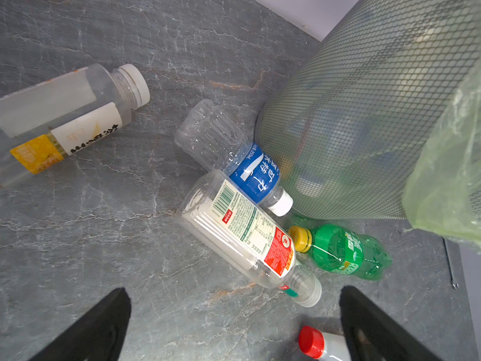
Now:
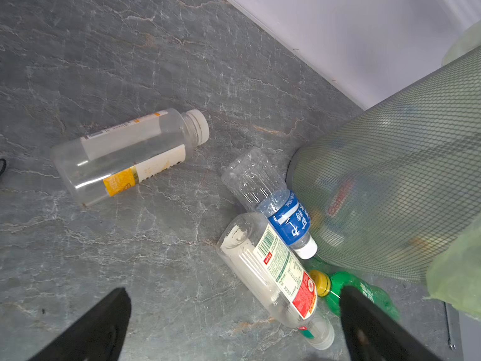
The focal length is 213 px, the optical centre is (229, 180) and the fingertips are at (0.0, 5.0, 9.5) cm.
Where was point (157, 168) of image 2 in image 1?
[85, 134]
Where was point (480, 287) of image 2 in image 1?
[459, 200]
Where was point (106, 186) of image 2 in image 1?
[18, 159]
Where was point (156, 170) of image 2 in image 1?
[86, 137]
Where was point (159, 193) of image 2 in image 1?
[103, 166]
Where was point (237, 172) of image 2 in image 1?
[187, 130]
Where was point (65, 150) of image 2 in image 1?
out of view
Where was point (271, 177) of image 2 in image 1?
[227, 129]
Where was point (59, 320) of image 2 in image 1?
out of view
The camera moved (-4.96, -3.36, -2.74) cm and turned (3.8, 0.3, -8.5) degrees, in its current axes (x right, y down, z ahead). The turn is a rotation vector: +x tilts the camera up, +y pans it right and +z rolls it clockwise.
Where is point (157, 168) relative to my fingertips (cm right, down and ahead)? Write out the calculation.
In image 1: (85, 134)
Lens distortion: small
Without the rotation = (85, 134) rotated by (-3.8, -0.3, 8.5) degrees = (93, 128)
Disparity in x = 93 - 157 = -64 px
Pixels from centre = 93 - 229 = -136 px
Depth = (focal length * move right - pixels from centre * move ahead) / disparity = (213 * (-4.96) - (-136) * (-2.74)) / (-64) = (-1056.48 - 372.64) / (-64) = -1429.12 / (-64) = 22.3 cm
Right of the camera: about -7.6 cm
Down from the camera: about -1.1 cm
Offset = (right, down, depth) - fingertips = (-7.6, -1.1, 22.3) - (0.0, 5.0, 9.5) = (-7.6, -6.1, 12.8) cm
Between the fingers? no
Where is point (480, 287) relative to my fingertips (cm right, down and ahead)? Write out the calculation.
In image 1: (459, 200)
Lens distortion: small, but non-square pixels can throw off triangulation
Estimated depth: about 16.8 cm
Right of the camera: about 19.9 cm
Down from the camera: about 8.0 cm
Offset = (right, down, depth) - fingertips = (19.9, 8.0, 16.8) - (0.0, 5.0, 9.5) = (19.9, 3.0, 7.3) cm
Between the fingers? no
